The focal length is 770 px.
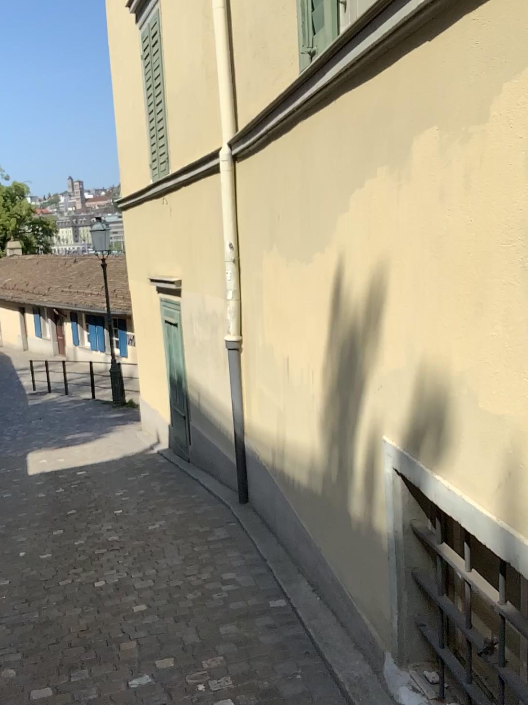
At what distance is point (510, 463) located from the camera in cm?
182

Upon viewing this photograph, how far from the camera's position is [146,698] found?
3078 millimetres

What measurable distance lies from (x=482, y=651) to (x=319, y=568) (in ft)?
5.95

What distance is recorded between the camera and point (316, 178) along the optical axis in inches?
141

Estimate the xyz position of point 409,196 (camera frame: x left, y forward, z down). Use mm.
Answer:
(-448, 2411, -477)

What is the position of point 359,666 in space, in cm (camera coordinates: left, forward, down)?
(-38, 305, 125)

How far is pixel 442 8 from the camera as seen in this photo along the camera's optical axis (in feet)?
7.01

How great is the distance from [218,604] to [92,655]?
0.75 m

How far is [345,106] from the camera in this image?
3099mm

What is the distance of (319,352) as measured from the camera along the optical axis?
142 inches

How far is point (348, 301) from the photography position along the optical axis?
3.13m

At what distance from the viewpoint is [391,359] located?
2634mm

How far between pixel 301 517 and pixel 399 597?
1496 mm

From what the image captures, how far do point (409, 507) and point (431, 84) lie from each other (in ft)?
4.44

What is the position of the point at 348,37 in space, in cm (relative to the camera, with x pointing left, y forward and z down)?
(-31, 289, -115)

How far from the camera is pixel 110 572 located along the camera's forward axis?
4828 mm

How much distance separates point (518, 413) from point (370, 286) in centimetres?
116
